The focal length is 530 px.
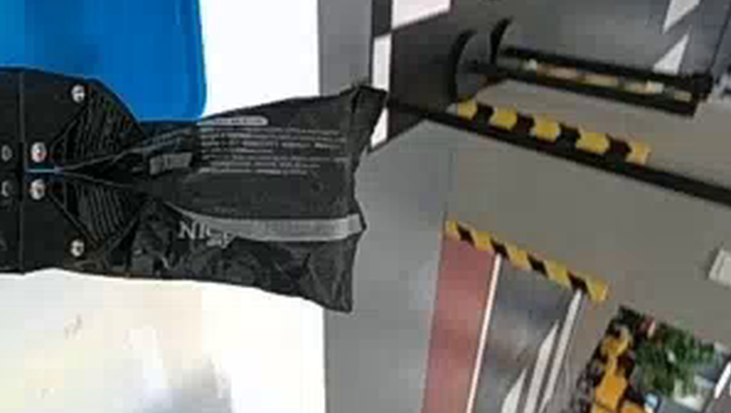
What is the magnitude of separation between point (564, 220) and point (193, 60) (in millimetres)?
2346

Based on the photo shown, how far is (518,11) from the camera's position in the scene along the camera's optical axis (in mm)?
2689

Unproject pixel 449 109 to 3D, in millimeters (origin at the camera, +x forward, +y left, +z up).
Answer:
(2463, -375, 448)

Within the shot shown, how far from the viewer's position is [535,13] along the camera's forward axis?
113.80 inches

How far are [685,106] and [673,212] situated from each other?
411mm

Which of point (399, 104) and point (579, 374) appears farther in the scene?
point (579, 374)

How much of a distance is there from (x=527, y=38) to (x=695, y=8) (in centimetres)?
541.2

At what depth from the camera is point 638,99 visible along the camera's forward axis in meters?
2.055

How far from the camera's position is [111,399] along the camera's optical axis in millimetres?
425

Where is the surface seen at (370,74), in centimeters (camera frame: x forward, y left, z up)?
(187.1, -1.3, 46.8)

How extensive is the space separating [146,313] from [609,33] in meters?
4.523

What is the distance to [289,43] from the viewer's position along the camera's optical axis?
441mm

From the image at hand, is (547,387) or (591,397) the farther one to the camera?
(591,397)

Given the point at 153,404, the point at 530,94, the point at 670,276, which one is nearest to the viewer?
the point at 153,404

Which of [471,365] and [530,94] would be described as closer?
[530,94]

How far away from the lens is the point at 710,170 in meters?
2.046

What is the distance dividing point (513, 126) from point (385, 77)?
0.734 metres

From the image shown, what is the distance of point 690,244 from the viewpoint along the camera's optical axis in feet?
7.066

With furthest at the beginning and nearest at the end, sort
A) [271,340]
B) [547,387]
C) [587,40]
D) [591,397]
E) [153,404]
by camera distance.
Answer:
[591,397] → [547,387] → [587,40] → [271,340] → [153,404]

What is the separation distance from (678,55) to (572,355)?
4.537 meters

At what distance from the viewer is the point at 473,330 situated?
4067 mm

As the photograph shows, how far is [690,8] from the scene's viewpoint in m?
6.735

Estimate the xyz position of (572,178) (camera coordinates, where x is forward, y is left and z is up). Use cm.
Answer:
(232.9, -85.9, 12.4)
